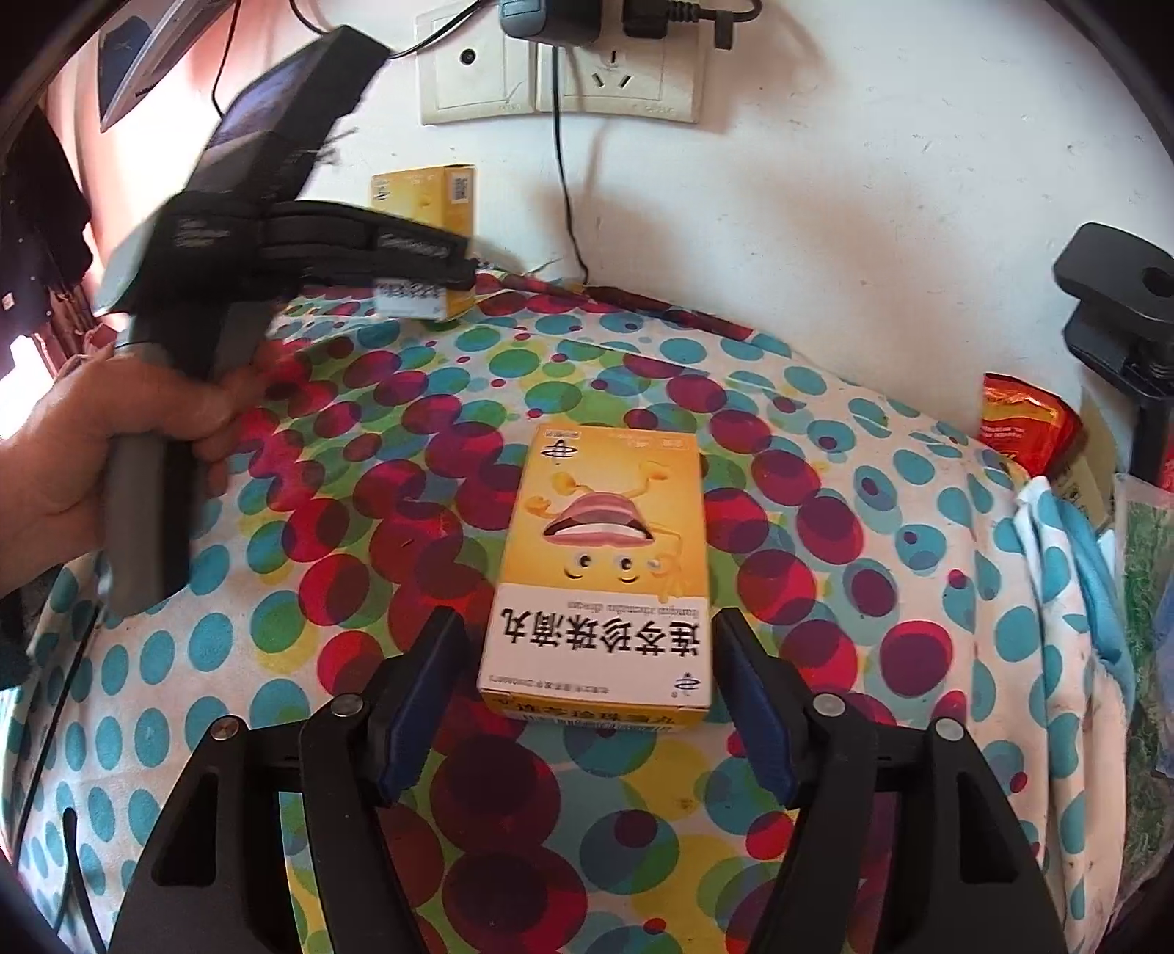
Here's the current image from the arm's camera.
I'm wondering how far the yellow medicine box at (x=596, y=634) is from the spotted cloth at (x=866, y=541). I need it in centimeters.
11.4 centimeters
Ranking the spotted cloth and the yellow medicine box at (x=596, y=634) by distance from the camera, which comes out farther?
the spotted cloth
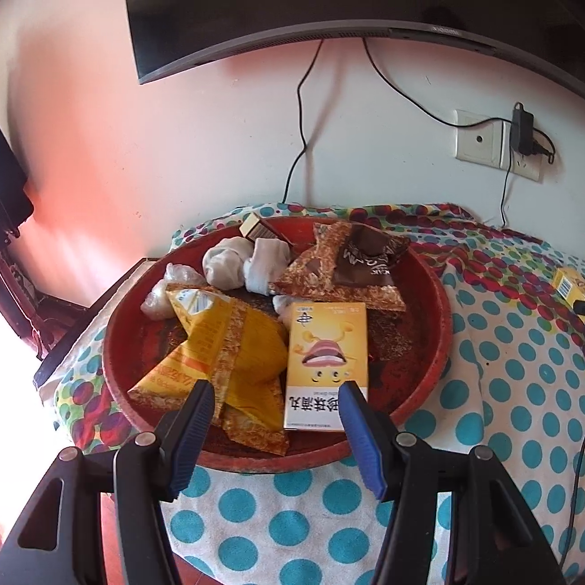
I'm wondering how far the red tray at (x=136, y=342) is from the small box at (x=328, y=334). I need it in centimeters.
19.7 centimeters
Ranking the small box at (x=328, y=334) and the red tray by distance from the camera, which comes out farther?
the red tray
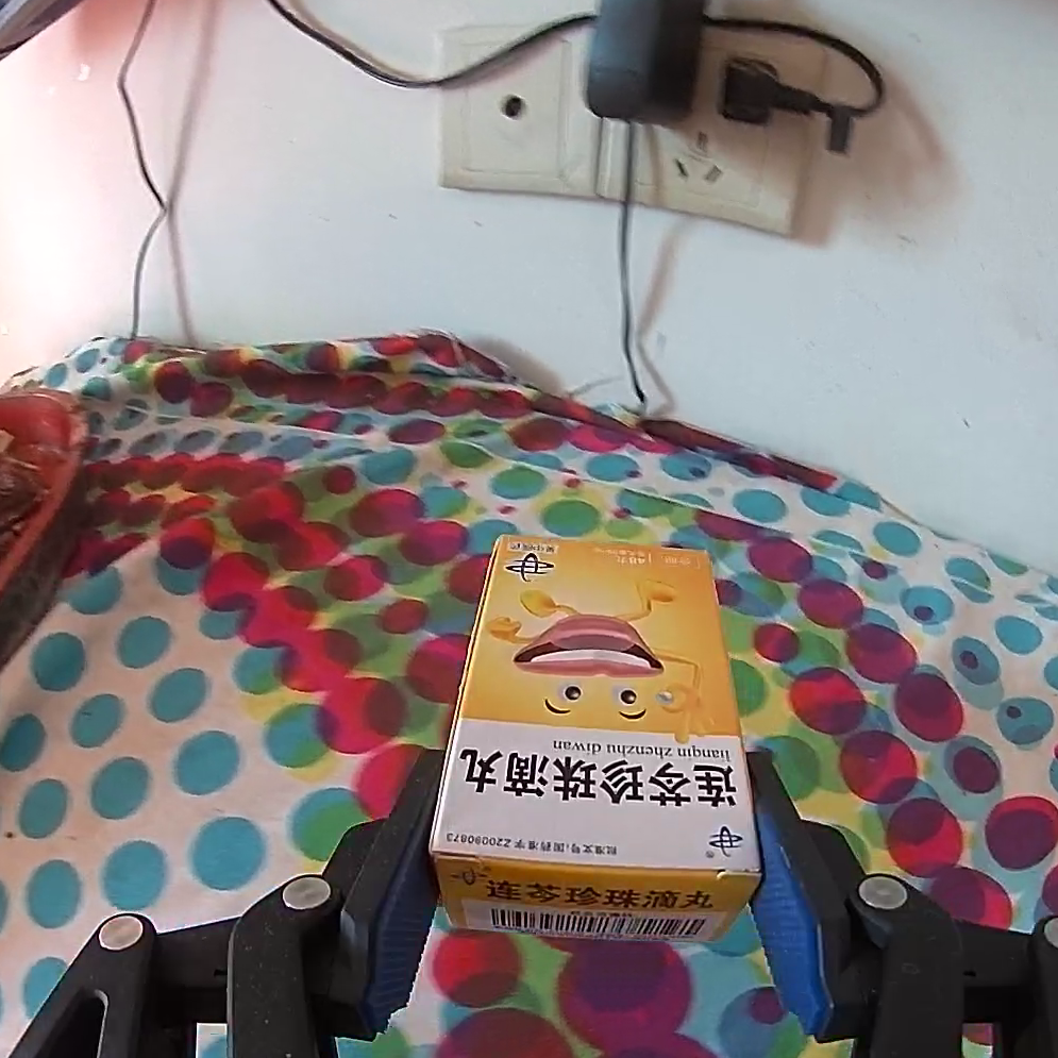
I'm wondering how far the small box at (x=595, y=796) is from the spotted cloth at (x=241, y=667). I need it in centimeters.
16.3 centimeters
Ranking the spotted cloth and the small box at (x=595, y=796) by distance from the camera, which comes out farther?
the spotted cloth
